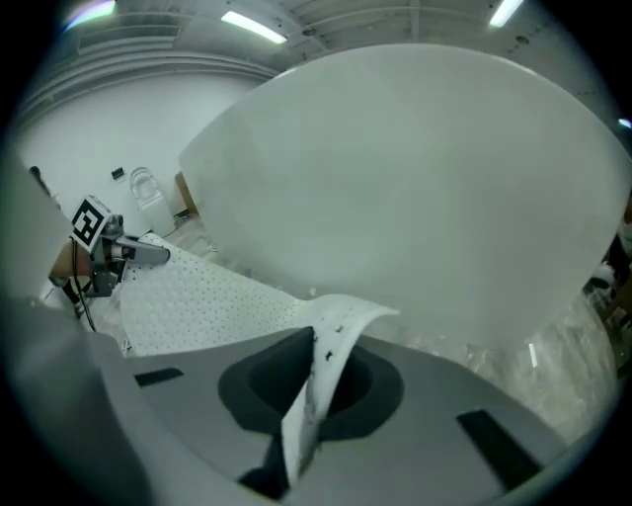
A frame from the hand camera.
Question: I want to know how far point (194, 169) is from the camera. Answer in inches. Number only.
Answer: 17.3

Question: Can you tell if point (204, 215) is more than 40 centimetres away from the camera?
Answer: yes

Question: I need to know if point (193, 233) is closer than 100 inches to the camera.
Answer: yes

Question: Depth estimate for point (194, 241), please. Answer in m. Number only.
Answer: 1.039

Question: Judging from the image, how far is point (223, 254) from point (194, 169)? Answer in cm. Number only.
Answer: 45.3

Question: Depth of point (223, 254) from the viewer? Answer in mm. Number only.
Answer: 740

